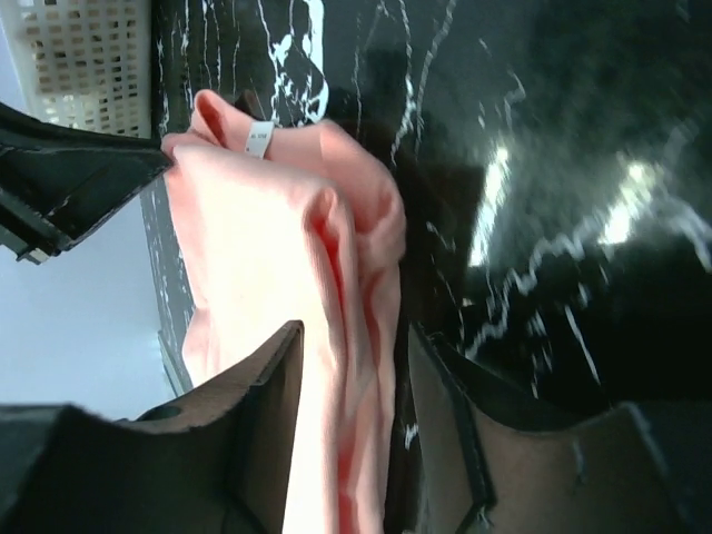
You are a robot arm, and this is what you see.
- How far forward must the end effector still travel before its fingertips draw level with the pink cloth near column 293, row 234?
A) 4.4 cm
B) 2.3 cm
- B)
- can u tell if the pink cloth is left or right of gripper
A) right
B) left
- B)
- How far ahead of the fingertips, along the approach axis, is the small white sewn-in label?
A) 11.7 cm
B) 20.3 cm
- A)
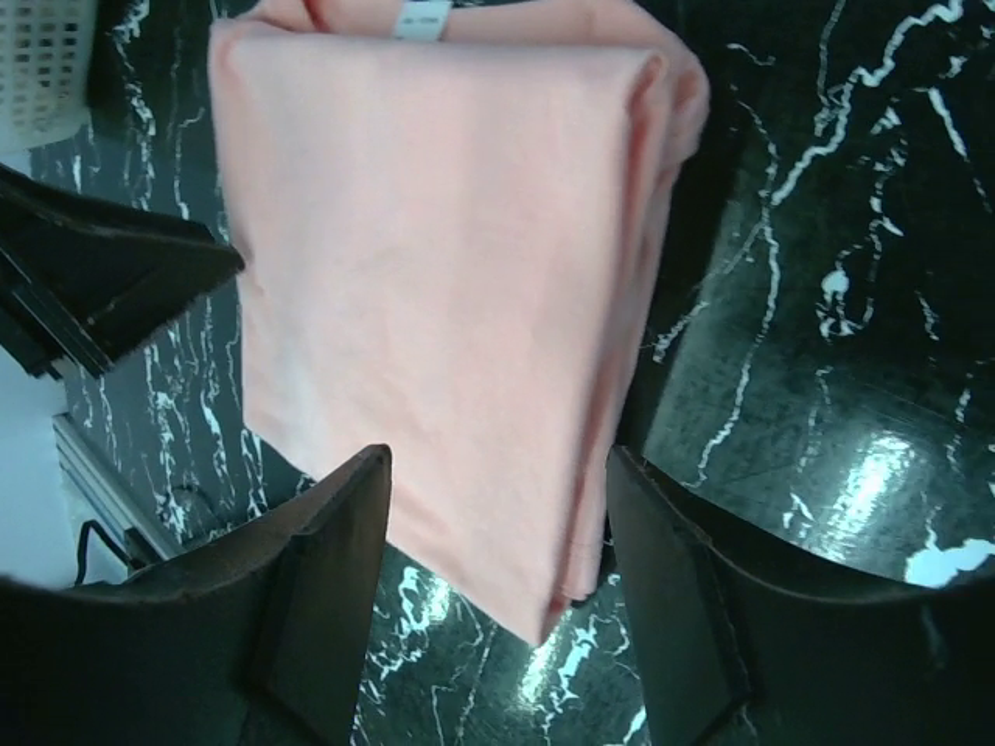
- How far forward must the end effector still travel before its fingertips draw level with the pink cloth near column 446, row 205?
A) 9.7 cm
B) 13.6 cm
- A)
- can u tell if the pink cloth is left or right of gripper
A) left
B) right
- A)
